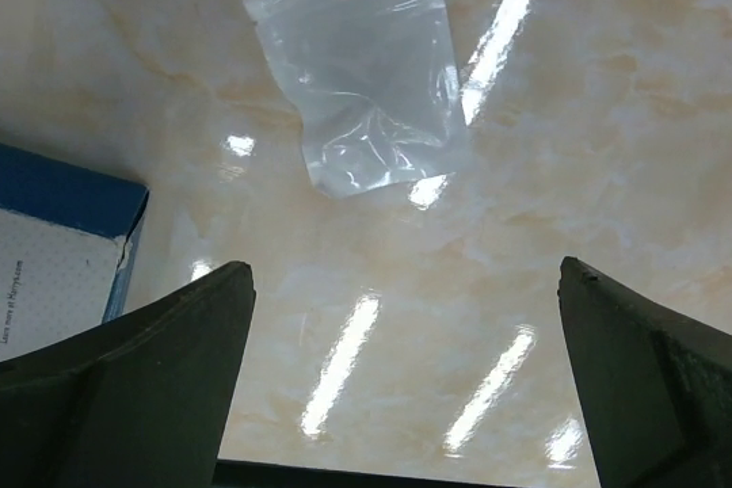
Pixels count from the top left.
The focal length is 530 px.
the small whitish plastic wrapper near column 355, row 38 offset from gripper (L/R):
0.016 meters to the left.
lateral move to align with the box near column 48, row 225:
0.102 meters to the left.
the small whitish plastic wrapper near column 355, row 38 depth along approach from the fingertips:
0.069 meters.
fingertip plane to the box near column 48, row 225:
0.010 meters.
